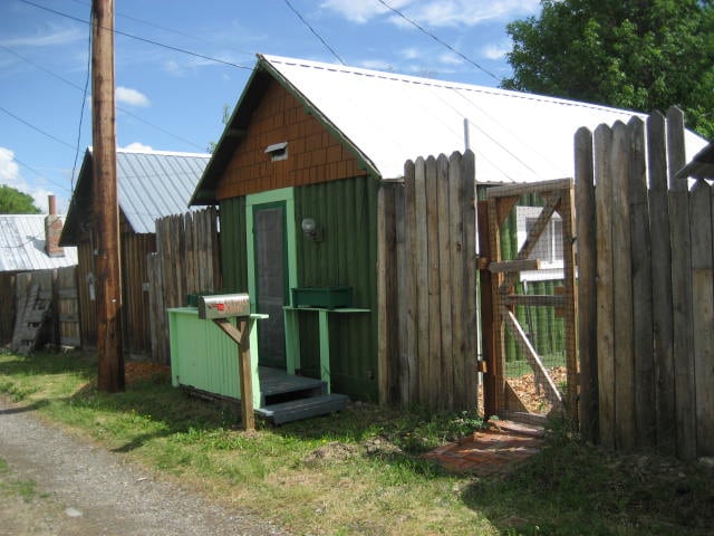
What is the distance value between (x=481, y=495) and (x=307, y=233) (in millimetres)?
4648

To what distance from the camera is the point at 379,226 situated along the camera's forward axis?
25.8ft

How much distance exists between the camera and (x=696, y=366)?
5207mm

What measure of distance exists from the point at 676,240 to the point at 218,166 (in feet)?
23.8

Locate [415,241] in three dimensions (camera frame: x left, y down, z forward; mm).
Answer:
(-613, -274, 7555)

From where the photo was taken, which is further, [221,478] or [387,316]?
[387,316]

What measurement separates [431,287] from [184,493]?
122 inches

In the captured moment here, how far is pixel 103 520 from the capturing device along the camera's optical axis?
5250 millimetres

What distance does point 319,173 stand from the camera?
898 cm

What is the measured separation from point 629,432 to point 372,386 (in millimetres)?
3324

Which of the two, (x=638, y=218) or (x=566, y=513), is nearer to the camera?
(x=566, y=513)

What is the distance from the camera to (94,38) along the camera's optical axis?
32.2 feet

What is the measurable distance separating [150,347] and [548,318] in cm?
752

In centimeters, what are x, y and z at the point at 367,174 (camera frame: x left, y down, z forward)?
(-12, -107, 827)

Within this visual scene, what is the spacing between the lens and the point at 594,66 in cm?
2122

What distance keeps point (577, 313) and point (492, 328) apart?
38.6 inches

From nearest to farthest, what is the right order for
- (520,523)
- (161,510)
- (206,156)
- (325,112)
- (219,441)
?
(520,523), (161,510), (219,441), (325,112), (206,156)

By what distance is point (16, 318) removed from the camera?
1728cm

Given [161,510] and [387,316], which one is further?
[387,316]

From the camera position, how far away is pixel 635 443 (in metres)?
5.56

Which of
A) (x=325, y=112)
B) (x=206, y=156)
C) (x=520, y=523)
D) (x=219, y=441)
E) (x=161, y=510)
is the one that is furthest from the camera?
(x=206, y=156)

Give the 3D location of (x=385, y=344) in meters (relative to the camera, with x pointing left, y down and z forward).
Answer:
(-0.31, 0.83, 7.88)

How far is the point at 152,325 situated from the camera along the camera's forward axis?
42.4ft
